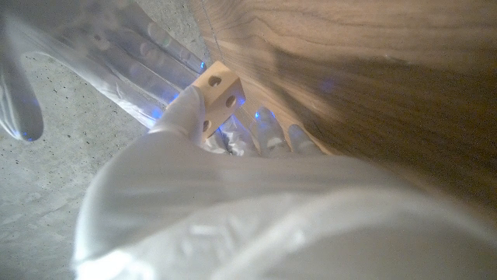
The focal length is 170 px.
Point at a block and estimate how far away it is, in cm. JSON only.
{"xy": [217, 98], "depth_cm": 12.2}
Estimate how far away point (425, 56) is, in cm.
7.4
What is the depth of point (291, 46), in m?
0.159
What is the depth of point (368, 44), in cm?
9.4
